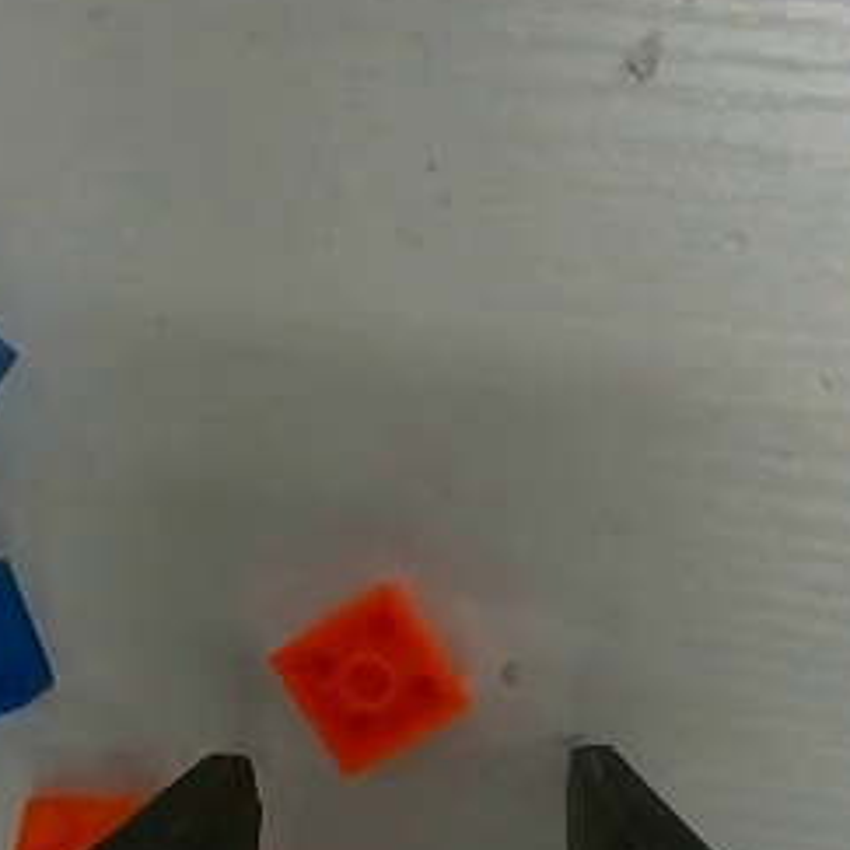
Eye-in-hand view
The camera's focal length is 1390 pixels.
The orange square @ (x=369, y=676) measures 1.7 cm across.
Seen from the camera, the orange square @ (x=369, y=676) lies at a depth of 14.9 cm.
